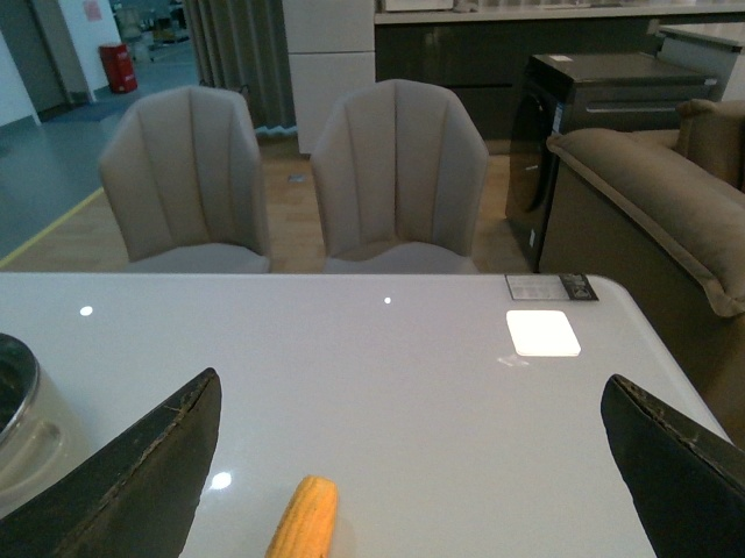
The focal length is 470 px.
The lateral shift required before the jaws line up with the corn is 6.3 cm left.
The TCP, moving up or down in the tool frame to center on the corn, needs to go 28.7 cm down.
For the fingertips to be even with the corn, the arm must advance 14.2 cm.
